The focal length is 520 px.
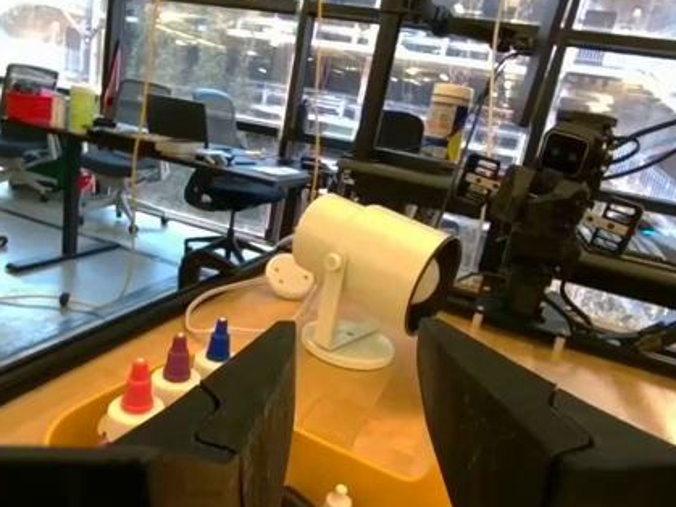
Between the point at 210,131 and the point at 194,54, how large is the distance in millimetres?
1303

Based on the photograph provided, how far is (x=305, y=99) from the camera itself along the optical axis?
3530 millimetres

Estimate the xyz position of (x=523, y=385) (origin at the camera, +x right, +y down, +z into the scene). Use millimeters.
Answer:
(26, 19, 76)

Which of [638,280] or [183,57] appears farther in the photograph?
[183,57]

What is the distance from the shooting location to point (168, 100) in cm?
243.0

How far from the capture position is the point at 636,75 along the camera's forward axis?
3.117 m

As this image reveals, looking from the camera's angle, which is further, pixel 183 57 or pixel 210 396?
pixel 183 57

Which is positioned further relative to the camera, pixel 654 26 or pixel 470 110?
pixel 654 26

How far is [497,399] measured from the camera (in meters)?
0.072

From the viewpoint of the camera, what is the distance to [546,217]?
56.3 centimetres

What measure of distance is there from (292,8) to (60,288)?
7.560 ft

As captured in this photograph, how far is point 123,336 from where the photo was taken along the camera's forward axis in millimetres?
505

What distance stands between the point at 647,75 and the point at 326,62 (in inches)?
74.93

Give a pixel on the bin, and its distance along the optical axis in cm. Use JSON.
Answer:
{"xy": [83, 422], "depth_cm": 30.9}

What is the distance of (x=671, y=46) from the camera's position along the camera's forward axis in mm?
3052

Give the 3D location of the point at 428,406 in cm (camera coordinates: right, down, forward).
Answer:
(1.6, 2.8, 9.8)

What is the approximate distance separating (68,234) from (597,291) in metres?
2.912

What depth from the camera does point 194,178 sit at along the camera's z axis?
303.4 cm

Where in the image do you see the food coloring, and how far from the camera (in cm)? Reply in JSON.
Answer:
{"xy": [173, 381], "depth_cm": 28.1}
